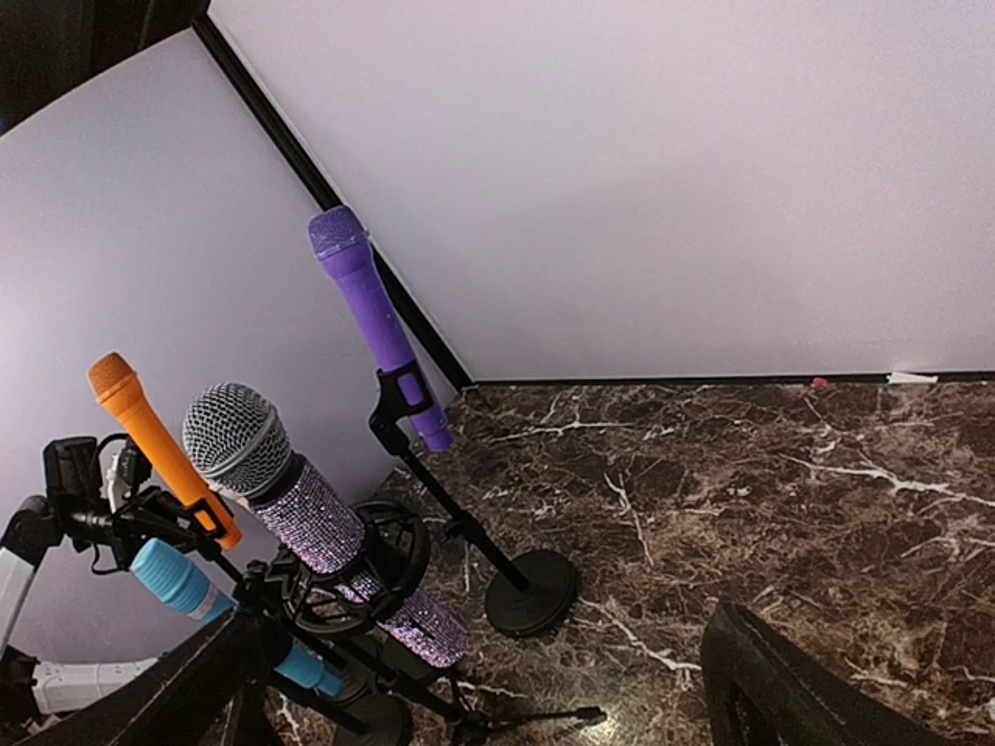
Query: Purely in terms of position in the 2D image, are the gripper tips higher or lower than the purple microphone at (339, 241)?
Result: Lower
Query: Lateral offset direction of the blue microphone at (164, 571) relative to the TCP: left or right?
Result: Left
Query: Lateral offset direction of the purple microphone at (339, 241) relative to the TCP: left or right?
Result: Left
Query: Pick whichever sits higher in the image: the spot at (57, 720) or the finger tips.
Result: The finger tips
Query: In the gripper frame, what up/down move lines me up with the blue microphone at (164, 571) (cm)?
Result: 20.3 cm down
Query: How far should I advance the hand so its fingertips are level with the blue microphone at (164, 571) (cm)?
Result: Around 18.5 cm
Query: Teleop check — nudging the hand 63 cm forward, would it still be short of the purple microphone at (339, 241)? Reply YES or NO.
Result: NO
